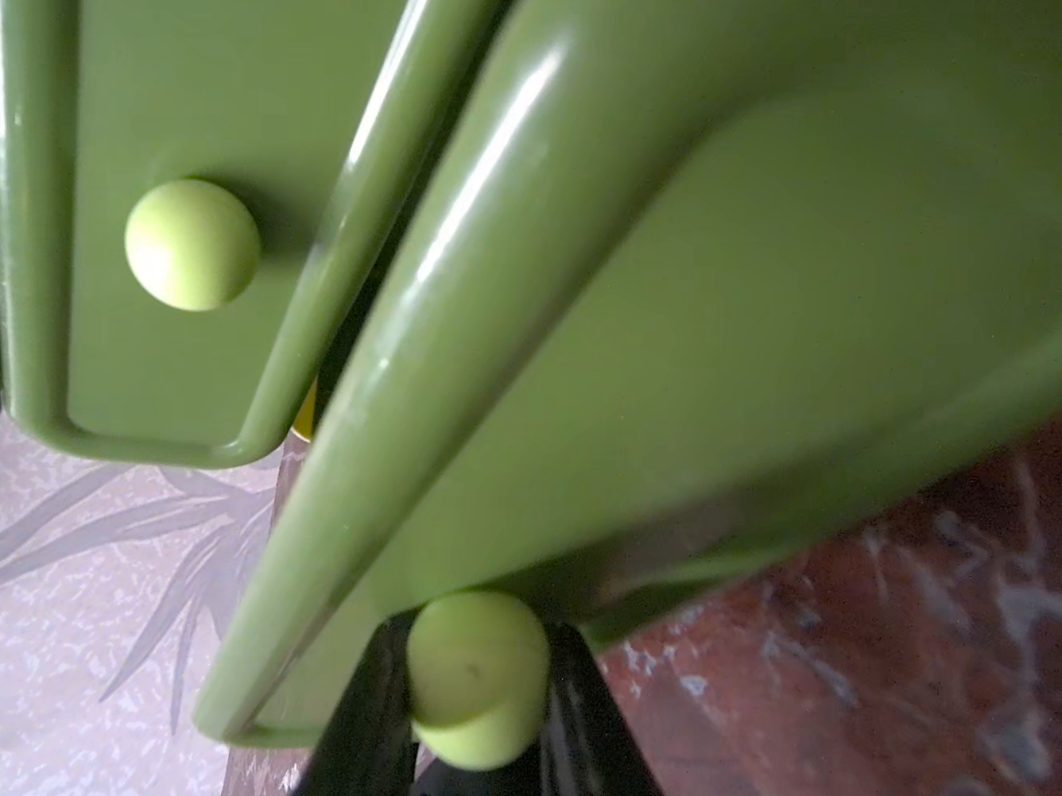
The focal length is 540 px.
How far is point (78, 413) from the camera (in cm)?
15.3
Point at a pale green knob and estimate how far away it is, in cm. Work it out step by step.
Location: (191, 229)
Edge pixels: (125, 244), (260, 244)
Size in the image = 260 − 125 = 135 px
True size ≈ 2.5 cm
Distance = focal length × true size / size in the image = 540 × 2.5 / 135 = 10.0 cm
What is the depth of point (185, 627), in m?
0.542
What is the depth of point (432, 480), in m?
0.062
